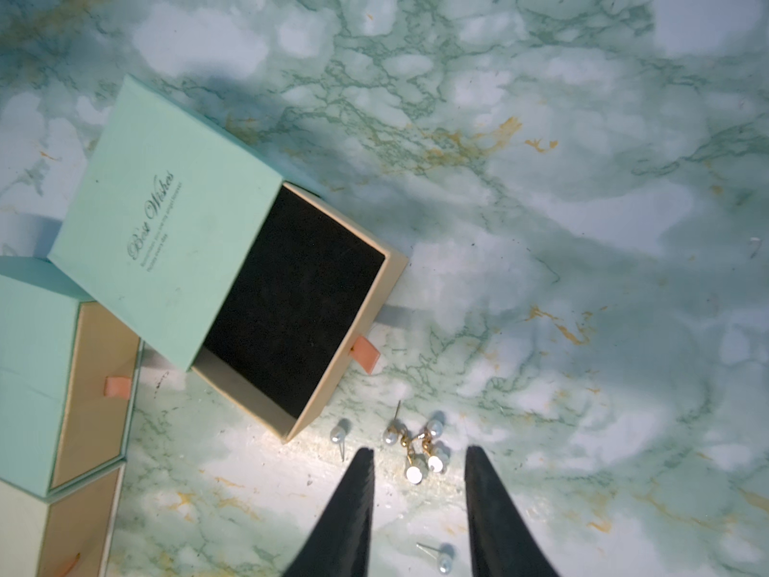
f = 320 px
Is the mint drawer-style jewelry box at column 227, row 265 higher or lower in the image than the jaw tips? Higher.
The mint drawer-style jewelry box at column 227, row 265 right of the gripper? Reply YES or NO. NO.
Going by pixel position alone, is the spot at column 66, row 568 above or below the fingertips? Below.
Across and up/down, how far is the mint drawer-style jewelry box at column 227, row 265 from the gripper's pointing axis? Left 7.8 cm, up 3.4 cm.
